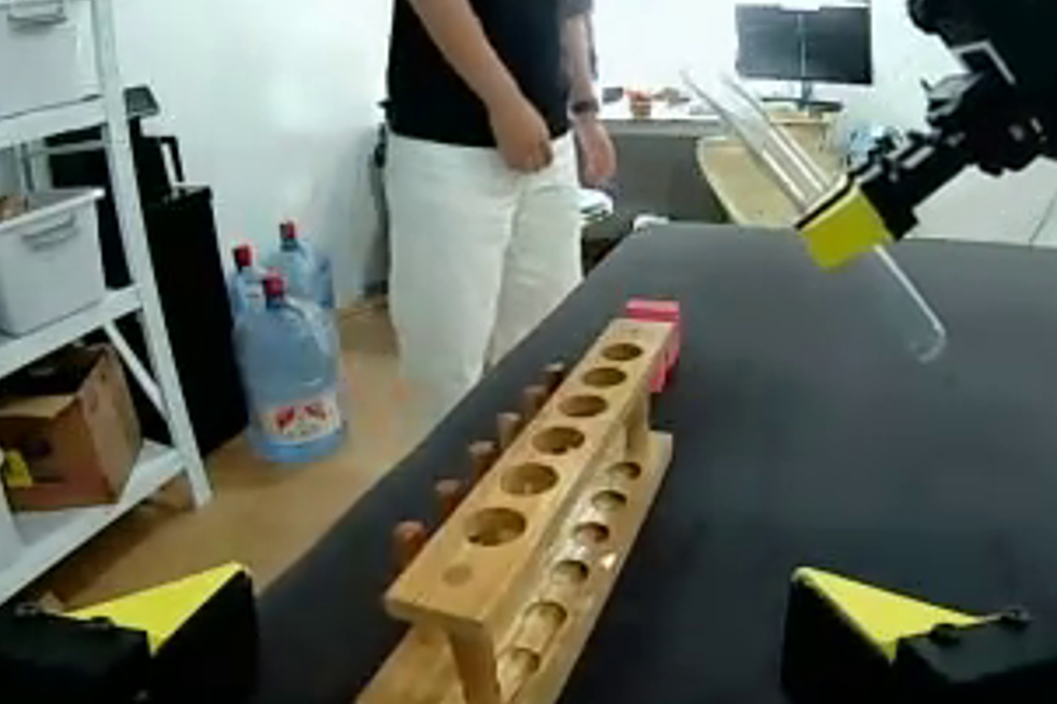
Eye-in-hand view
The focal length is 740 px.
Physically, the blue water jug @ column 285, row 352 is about 19.4 in in length.
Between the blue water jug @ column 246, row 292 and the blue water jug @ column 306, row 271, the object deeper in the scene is the blue water jug @ column 306, row 271.
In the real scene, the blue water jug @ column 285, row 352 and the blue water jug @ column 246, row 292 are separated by 10.6 in, point to point.
